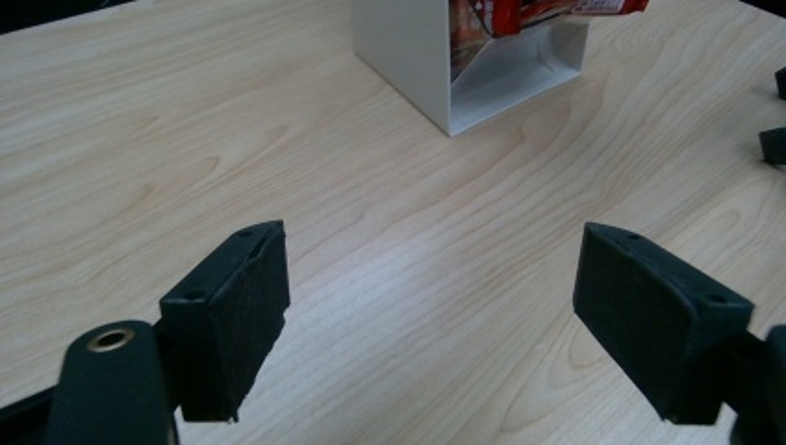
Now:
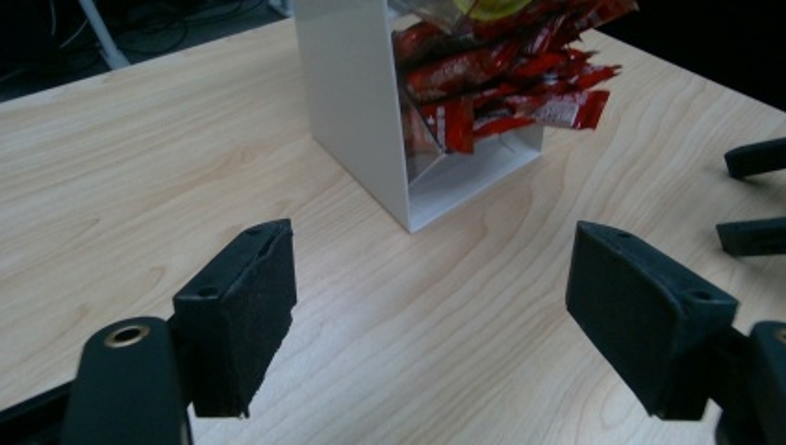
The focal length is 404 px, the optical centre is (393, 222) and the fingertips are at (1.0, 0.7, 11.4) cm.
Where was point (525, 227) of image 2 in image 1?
[562, 136]
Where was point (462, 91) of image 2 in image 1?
out of view
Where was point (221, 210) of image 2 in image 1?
[269, 112]
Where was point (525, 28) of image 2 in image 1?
out of view
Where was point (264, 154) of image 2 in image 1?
[308, 67]
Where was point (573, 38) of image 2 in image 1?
out of view
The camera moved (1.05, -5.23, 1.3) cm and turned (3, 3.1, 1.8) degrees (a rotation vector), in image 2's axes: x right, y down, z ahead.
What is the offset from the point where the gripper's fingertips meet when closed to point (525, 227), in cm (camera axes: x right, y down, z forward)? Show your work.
Same point in image 1: (562, 136)
Lens distortion: small
With the camera's turn undone = (562, 136) rotated by (-3, -3.1, -1.8) degrees = (533, 155)
Parallax in y = 155 - 227 = -72 px
Pixels from centre = 155 - 222 = -67 px
Depth = (focal length * move down - pixels from centre * move ahead) / parallax = (404 * (-5.23) - (-67) * 1.3) / (-72) = (-2112.92 - (-87.1)) / (-72) = -2025.82 / (-72) = 28.1 cm
Right of the camera = (x - centre x) * depth / focal length = (525 - 393) * 28.1 / 404 = 9.2 cm
Down from the camera = (y - centre y) * depth / focal length = (227 - 222) * 28.1 / 404 = 0.3 cm
From the fingertips = (right, down, depth) - fingertips = (9.2, 0.3, 28.1) - (1.0, 0.7, 11.4) = (8.2, -0.4, 16.7) cm
Between the fingers? no
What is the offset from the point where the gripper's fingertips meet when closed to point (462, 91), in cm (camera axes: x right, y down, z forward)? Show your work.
Same point in image 1: out of view, so can't triangulate
Depth by eye ≈ 19.9 cm
Right of the camera = (x - centre x) * depth / focal length = (462 - 393) * 19.9 / 404 = 3.4 cm
Down from the camera = (y - centre y) * depth / focal length = (91 - 222) * 19.9 / 404 = -6.5 cm
From the fingertips = (right, down, depth) - fingertips = (3.4, -6.5, 19.9) - (1.0, 0.7, 11.4) = (2.4, -7.2, 8.5) cm
Between the fingers? no
